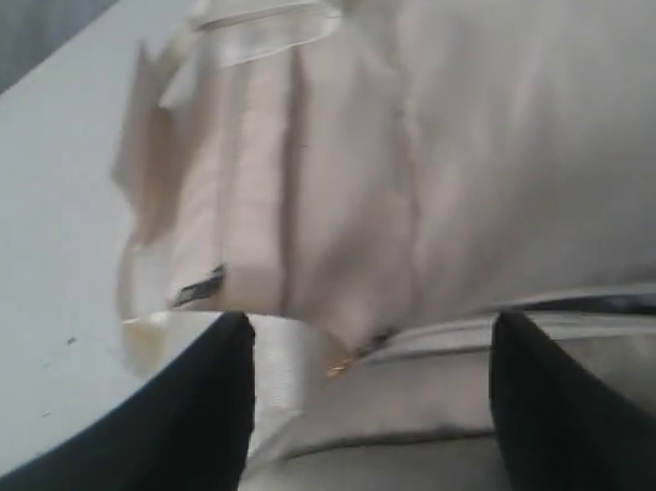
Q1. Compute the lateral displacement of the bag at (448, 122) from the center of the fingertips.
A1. right by 4.5 centimeters

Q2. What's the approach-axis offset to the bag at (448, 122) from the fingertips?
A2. 22.3 centimeters

